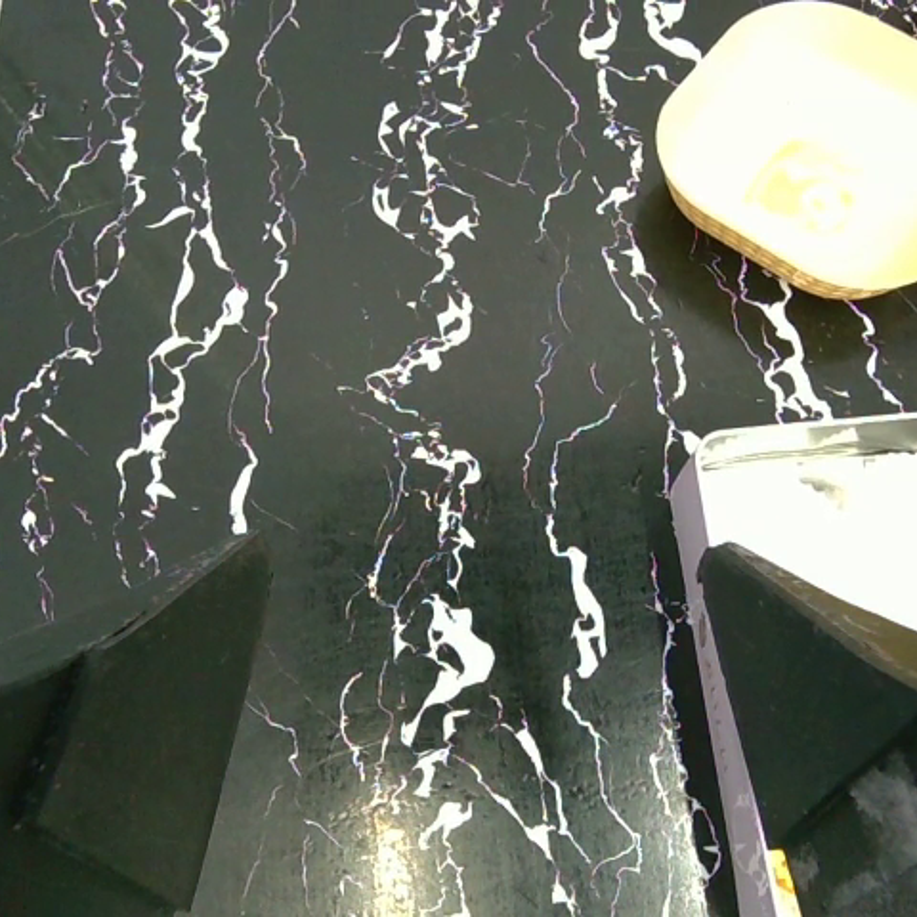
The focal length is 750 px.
### is the yellow bowl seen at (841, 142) more right than the gripper fingers
Yes or no?
Yes.

### Would the gripper have to move left or right to meet the tin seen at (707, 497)?
Right.

### Compute the distance along the gripper's forward axis from the finger tips to the yellow bowl. No need to be exact.
0.28 m.

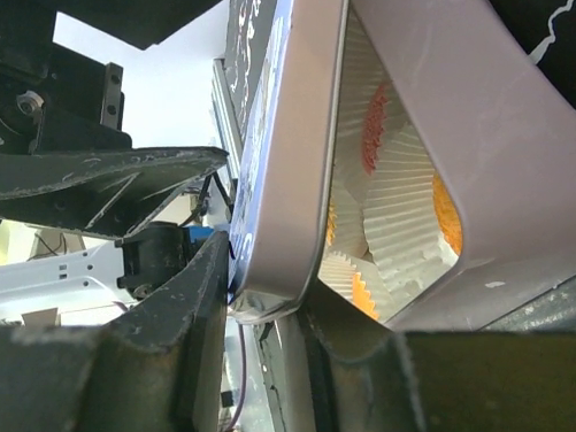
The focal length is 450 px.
### is the box seen at (507, 160) more right than the gripper fingers
Yes or no?
Yes.

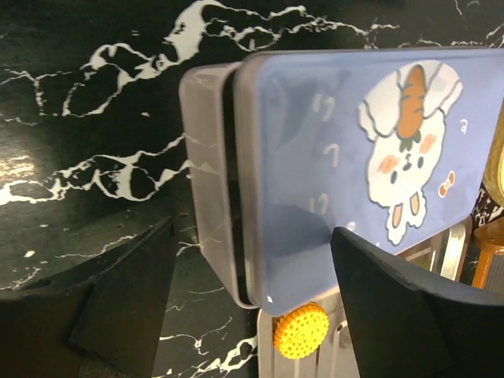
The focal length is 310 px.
### is the blue rabbit-print lid seen at (339, 157) more right than the gripper fingers
Yes or no?
Yes.

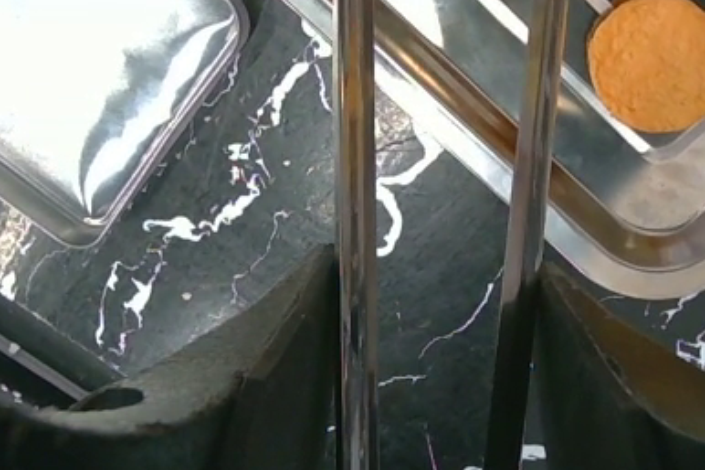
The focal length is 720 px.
### is the round orange cookie more right than the gripper fingers
Yes or no?
Yes.

